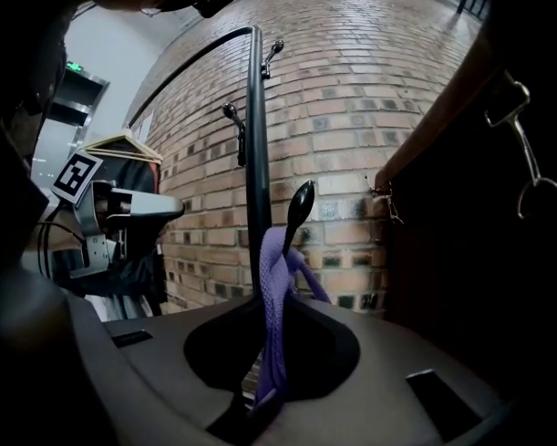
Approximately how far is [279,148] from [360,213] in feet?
0.928

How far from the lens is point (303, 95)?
34.2 cm

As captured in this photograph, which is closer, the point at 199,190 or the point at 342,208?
the point at 342,208

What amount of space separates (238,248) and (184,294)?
0.382 metres

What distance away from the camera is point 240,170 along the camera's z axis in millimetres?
406

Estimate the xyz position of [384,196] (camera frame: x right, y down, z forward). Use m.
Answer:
(0.260, -0.064, 0.288)

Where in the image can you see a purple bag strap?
(273, 296)

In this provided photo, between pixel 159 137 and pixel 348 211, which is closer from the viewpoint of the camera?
pixel 348 211

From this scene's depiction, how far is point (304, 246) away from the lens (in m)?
0.349

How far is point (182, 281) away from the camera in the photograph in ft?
1.632

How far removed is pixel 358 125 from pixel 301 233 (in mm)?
341

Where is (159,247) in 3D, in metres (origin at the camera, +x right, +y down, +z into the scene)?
(-0.557, 0.117, 0.522)

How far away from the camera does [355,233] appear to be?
31.1cm

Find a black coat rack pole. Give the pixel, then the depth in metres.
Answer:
[256, 170], 0.132 metres

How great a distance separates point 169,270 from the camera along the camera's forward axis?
529 mm

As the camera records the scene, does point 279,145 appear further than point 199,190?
No

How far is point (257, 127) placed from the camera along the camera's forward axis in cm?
13.1

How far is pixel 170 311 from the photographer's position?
547 millimetres

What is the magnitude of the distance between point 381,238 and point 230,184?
0.453 metres
